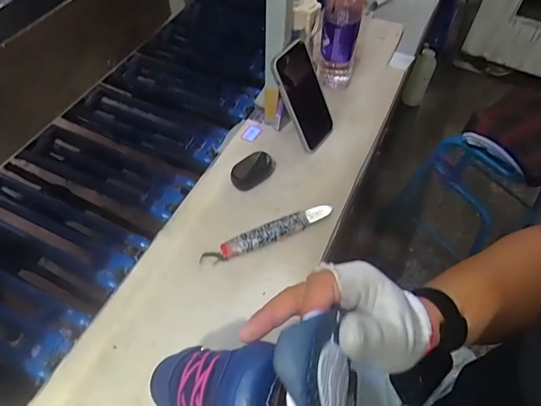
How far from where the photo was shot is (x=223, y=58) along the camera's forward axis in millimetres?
958

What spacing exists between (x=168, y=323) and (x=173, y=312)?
15 millimetres

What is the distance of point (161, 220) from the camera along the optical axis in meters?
0.671

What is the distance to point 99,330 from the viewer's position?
48.6cm

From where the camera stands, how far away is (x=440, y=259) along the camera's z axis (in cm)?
135.5

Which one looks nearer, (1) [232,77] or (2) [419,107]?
(1) [232,77]

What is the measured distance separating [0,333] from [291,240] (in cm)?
42.3

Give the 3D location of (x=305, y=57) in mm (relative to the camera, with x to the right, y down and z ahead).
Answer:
(55, -227, 634)

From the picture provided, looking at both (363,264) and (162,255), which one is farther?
(162,255)

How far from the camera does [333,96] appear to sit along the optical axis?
742 mm

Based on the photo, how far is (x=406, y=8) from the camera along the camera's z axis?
100.1cm

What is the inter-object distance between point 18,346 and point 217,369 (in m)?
0.386

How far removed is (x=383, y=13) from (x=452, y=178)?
1.562 feet

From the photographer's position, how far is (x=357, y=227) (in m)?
1.360

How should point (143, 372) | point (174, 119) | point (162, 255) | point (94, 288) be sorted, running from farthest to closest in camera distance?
point (174, 119), point (94, 288), point (162, 255), point (143, 372)

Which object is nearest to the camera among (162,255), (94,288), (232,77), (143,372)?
(143,372)

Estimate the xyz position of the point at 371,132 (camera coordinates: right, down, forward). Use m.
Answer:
(0.179, -0.124, 0.719)

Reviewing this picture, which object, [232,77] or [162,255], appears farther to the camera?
[232,77]

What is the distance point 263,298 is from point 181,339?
11.2 cm

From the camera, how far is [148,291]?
0.518m

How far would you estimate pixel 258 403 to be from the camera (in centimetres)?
23.6

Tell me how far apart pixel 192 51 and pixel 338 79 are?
1.305 ft

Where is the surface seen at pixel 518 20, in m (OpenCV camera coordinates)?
(1.042, -0.768, 1.729)
